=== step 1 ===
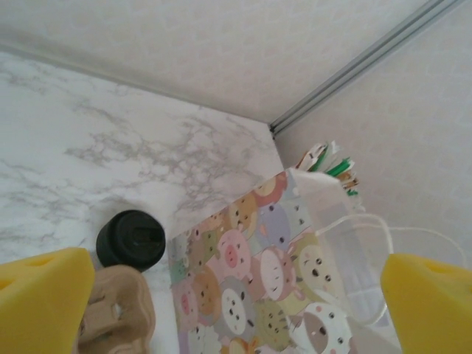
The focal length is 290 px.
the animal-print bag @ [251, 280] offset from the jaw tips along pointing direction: 15.5 cm
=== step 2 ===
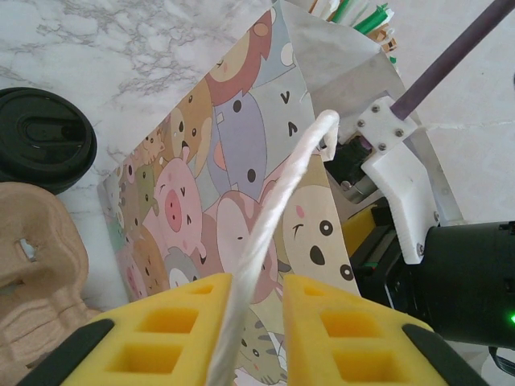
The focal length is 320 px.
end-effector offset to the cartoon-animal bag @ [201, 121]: Left: 3.4 cm, up: 2.0 cm, forward: 10.6 cm
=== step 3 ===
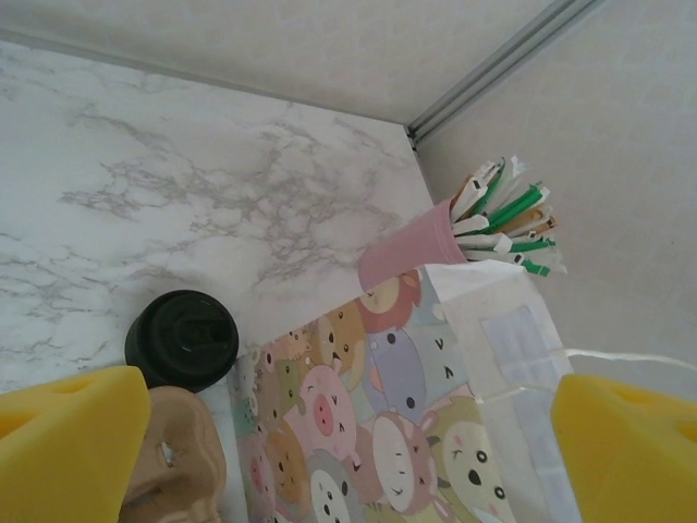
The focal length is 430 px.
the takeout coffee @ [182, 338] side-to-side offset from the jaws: Left: 14.1 cm
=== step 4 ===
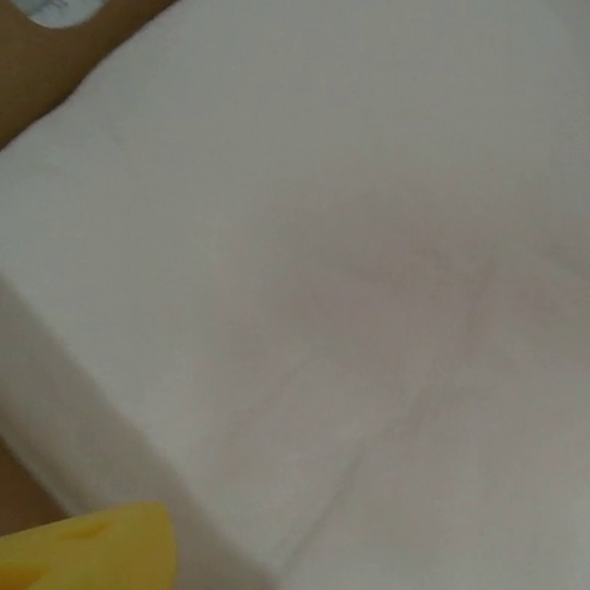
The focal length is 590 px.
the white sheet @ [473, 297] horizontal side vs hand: Right
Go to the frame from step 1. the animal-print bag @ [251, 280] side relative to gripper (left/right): Right
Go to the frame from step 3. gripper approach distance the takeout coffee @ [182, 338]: 20.3 cm
